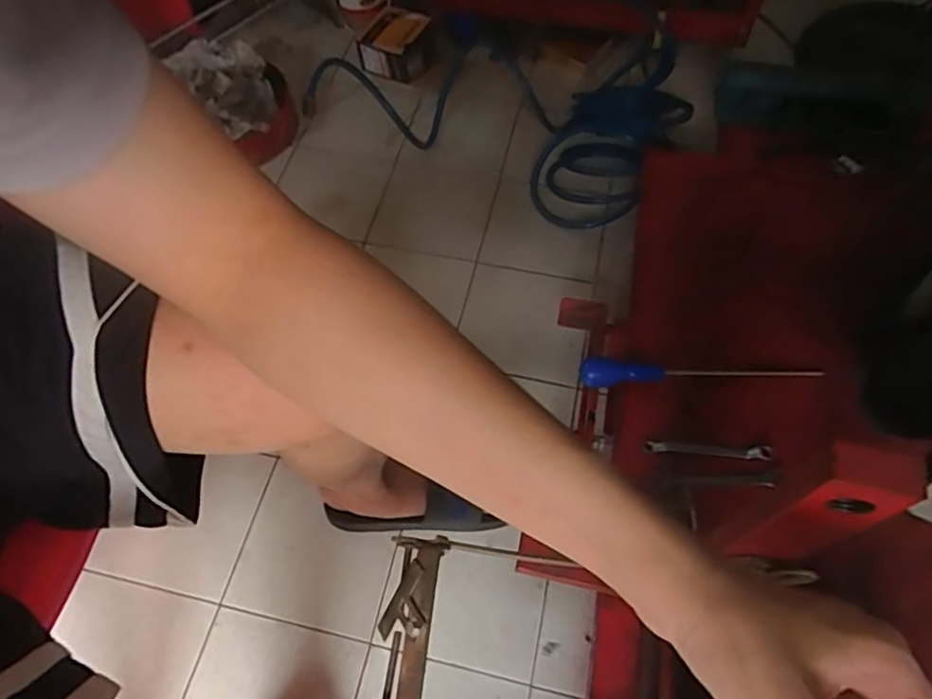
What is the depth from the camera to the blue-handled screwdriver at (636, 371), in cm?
69.8
